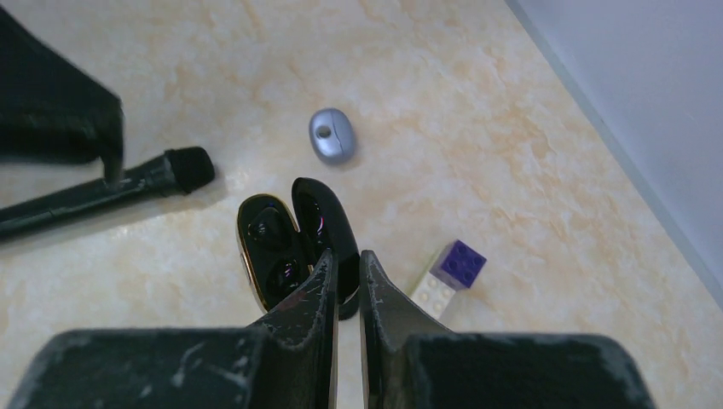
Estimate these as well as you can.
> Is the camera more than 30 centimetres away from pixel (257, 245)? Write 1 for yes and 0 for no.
0
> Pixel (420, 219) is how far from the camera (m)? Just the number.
0.411
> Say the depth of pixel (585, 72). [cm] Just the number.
47.6
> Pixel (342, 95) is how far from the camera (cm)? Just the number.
44.4
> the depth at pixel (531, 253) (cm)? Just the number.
41.2
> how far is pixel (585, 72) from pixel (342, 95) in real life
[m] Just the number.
0.319
